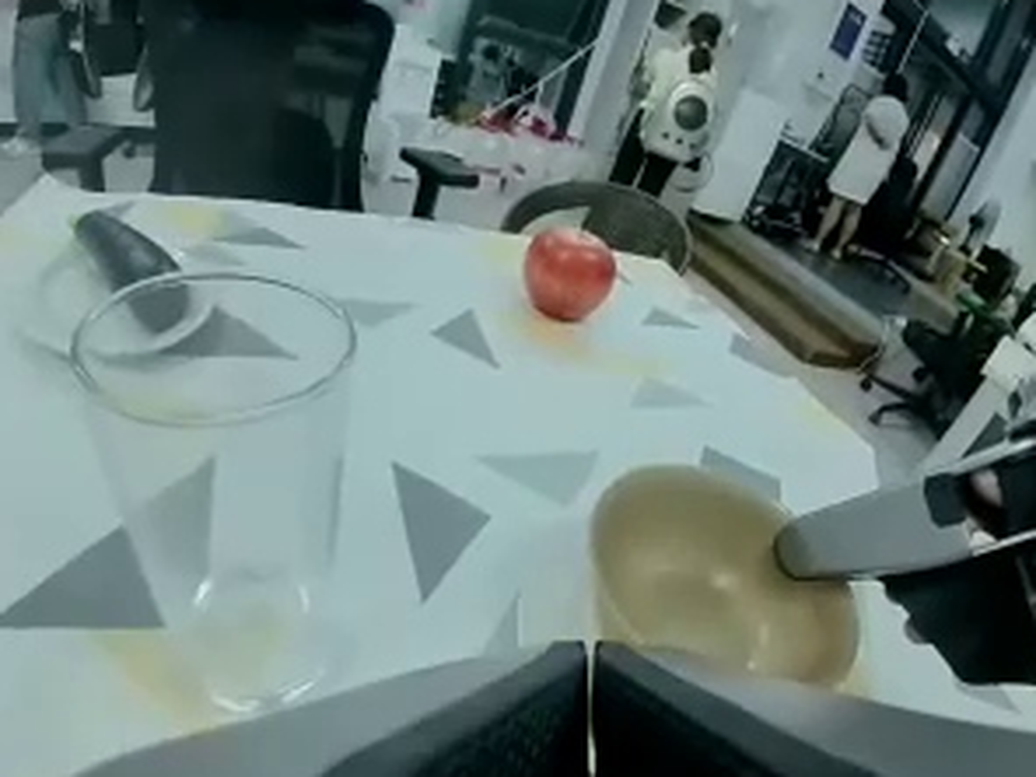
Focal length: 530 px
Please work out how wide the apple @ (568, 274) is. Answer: Around 7.5 cm, I'd say.
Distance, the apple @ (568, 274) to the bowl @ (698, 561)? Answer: About 26.6 cm.
